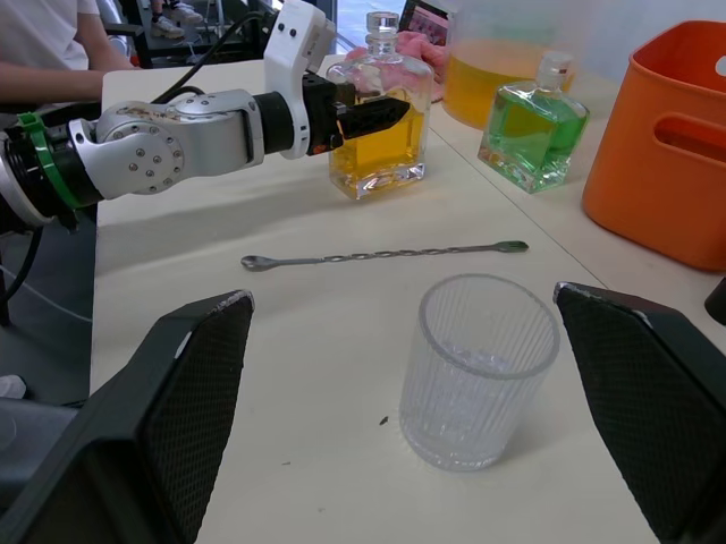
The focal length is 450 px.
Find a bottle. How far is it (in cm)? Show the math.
Location: (533, 133)
Endpoints: (494, 101), (580, 136)
Apparent size = √((580 − 494)² + (136 − 101)²) = 93 px
True size ≈ 9.6 cm
Distance from the camera = focal length × true size / apparent size = 450 × 9.6 / 93 = 46.5 cm
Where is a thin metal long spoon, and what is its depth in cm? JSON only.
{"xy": [255, 263], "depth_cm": 36.4}
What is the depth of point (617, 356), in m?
0.080
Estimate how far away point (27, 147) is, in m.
0.292
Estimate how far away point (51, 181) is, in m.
0.296
